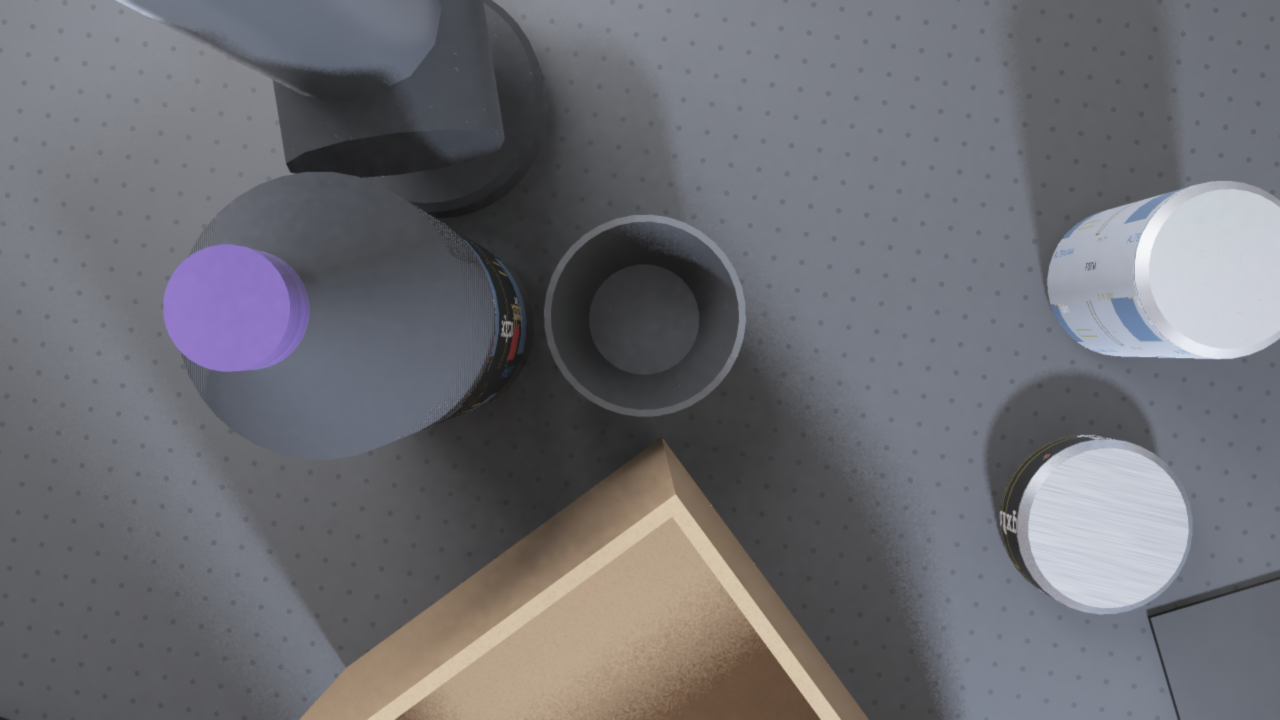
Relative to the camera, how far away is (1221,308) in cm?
47.0

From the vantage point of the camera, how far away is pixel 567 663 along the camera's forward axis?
58.0cm

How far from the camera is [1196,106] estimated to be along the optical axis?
0.579 m

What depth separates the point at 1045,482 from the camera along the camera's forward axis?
54.6cm

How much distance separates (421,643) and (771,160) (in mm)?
292

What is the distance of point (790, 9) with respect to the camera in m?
0.578

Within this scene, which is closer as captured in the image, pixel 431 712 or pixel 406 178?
pixel 406 178

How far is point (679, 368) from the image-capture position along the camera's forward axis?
563 mm

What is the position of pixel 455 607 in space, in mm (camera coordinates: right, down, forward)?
(-80, 107, 495)

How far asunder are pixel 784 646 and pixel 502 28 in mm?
327

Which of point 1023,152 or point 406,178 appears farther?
point 1023,152

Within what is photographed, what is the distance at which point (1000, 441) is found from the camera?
0.581m

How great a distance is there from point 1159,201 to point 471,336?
0.304 meters

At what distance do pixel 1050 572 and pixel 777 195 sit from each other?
227 millimetres

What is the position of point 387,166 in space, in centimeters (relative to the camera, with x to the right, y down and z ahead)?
(-10.3, -7.9, 46.5)

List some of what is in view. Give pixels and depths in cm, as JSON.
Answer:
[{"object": "cup", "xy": [644, 315], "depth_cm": 57.6}, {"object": "can", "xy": [1096, 523], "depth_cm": 54.7}]

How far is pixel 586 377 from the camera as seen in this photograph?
0.516 metres

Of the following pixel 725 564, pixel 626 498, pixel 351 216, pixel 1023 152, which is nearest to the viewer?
pixel 351 216
